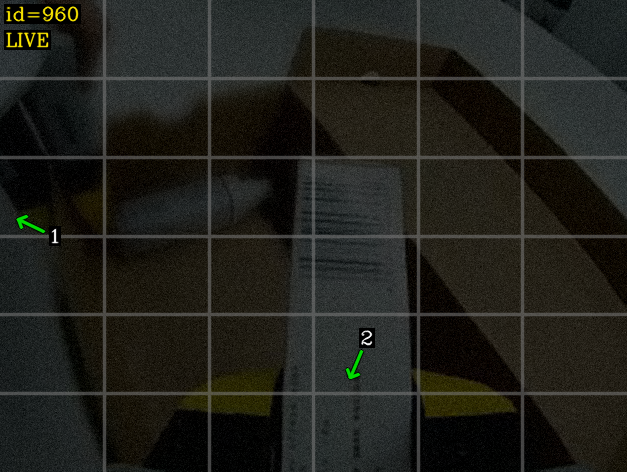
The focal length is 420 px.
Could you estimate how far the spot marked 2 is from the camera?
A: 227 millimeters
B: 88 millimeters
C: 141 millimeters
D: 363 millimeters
B: 88 millimeters
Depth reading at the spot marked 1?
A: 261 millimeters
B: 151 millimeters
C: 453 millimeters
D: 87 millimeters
A: 261 millimeters
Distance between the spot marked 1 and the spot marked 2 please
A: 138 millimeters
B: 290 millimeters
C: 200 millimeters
B: 290 millimeters
